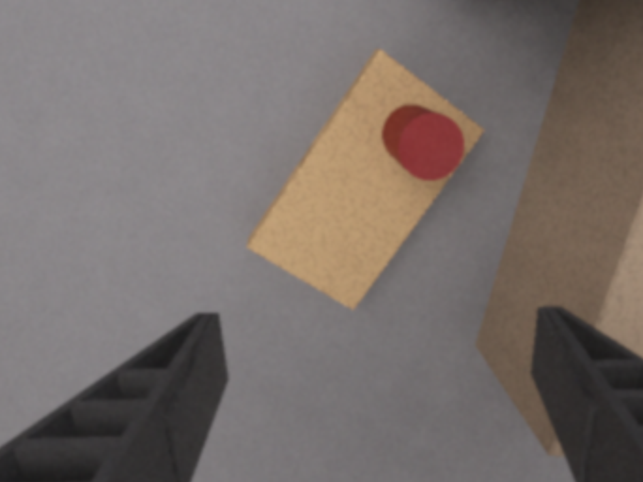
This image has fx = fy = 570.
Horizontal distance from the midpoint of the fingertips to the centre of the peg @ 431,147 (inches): 1.6
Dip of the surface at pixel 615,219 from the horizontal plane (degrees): 90
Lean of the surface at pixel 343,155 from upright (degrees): 90
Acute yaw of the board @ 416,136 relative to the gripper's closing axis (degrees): 53
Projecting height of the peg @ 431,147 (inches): 1.1
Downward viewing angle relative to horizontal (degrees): 71
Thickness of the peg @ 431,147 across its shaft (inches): 0.8
